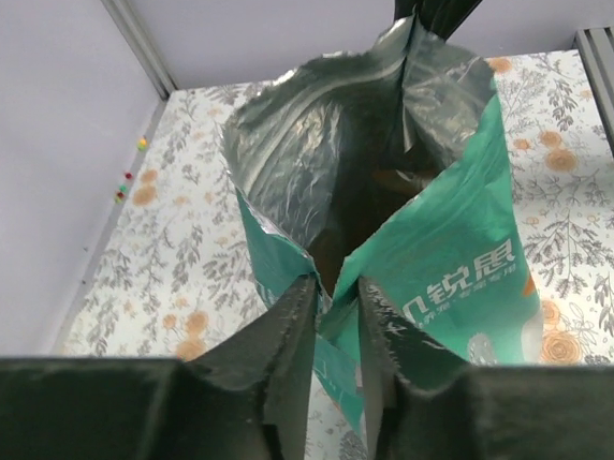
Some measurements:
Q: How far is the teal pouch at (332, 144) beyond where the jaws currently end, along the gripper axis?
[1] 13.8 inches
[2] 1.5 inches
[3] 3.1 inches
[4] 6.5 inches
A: [3]
